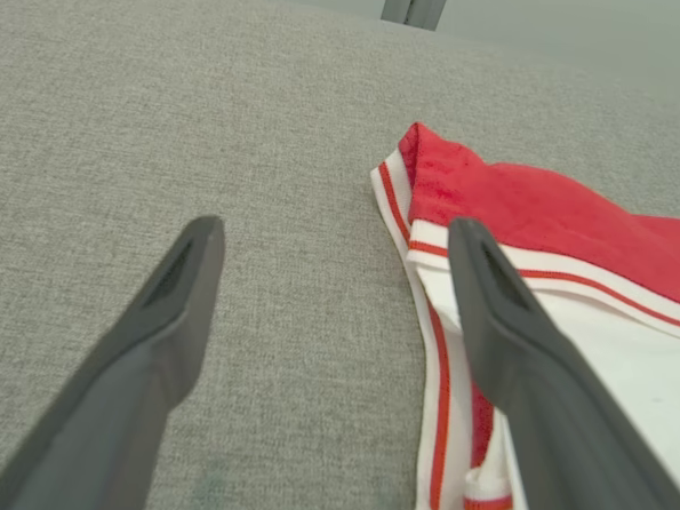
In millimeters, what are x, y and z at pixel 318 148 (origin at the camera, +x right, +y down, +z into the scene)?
(-9, -51, 255)

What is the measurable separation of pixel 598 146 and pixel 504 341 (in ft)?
0.895

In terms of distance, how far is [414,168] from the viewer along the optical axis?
8.61 inches

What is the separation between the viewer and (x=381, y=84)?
31.2 cm

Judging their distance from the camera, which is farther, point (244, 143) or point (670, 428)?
point (244, 143)

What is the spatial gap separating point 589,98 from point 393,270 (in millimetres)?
228

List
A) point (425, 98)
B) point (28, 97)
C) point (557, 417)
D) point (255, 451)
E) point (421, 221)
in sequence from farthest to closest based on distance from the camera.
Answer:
point (425, 98) > point (28, 97) > point (421, 221) > point (255, 451) > point (557, 417)

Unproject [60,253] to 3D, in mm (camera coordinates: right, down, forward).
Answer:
(-94, -1, 186)

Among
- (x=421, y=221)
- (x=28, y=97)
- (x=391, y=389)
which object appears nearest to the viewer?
(x=391, y=389)

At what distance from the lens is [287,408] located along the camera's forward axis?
0.171 metres

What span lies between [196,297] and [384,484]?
4.16 inches

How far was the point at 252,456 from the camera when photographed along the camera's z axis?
0.160 meters

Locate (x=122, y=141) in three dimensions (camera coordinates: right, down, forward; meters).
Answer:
(-0.091, -0.049, 0.229)

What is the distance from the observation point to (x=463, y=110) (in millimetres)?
308

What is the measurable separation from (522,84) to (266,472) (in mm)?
296

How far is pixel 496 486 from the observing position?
0.144 meters

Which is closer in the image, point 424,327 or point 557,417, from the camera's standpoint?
point 557,417

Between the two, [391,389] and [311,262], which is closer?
[391,389]

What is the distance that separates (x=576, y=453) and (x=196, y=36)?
0.990 ft

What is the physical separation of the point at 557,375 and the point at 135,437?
5.4 centimetres

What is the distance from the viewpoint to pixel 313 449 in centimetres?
16.6

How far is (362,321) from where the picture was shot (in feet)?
0.646

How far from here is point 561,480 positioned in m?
0.067
